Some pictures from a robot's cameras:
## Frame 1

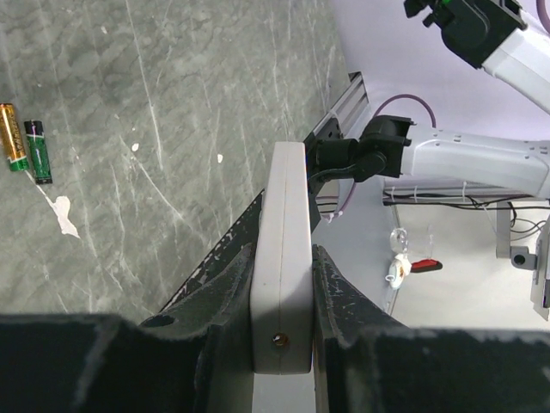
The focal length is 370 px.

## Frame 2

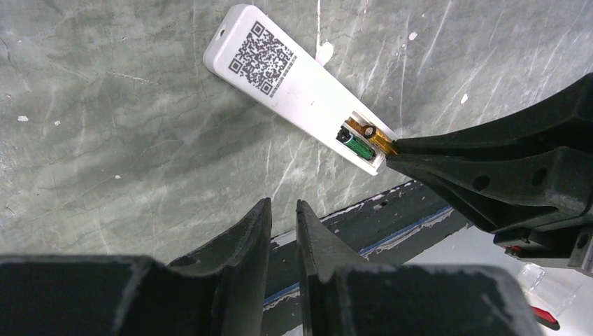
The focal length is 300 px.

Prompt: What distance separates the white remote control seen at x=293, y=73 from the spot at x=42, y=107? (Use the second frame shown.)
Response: Around 11.3 cm.

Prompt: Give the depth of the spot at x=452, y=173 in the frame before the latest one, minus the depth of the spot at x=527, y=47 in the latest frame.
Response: 17.8 cm.

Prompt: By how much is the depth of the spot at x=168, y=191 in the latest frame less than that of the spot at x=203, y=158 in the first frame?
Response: 22.7 cm.

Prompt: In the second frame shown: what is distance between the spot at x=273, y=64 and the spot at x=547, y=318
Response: Around 100.0 cm.

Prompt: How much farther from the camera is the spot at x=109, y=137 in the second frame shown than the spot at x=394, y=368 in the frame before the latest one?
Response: 11.4 cm.

